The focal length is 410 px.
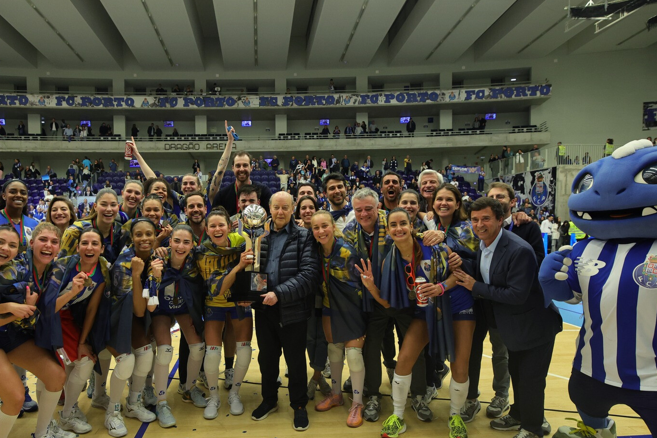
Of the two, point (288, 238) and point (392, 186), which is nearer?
point (288, 238)

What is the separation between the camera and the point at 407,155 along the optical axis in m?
30.2

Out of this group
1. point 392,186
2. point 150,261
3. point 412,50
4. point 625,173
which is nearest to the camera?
point 625,173

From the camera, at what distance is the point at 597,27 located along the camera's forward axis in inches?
909

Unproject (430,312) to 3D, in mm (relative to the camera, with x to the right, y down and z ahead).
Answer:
(774, 746, 3352)

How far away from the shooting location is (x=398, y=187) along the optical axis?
172 inches

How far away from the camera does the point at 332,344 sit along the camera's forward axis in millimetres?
3767

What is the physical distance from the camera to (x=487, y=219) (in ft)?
10.7

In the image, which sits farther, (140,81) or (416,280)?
(140,81)

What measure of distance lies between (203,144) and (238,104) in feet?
11.8

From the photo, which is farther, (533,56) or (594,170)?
(533,56)

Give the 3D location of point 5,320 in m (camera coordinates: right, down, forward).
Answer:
(-2.09, 0.65, 2.37)

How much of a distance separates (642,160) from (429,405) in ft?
8.93

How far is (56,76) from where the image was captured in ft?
82.8

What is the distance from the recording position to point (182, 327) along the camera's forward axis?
3.66m

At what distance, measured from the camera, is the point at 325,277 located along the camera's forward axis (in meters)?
3.71

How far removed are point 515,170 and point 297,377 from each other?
22531mm

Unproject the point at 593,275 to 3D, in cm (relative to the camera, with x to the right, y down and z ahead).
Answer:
(159, 37, 278)

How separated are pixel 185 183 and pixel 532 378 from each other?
3.68 meters

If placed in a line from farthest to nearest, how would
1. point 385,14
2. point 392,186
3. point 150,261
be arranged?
point 385,14, point 392,186, point 150,261

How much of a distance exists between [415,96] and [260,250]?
26849 mm

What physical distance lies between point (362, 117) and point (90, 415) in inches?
1107

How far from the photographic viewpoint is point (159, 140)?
2594cm
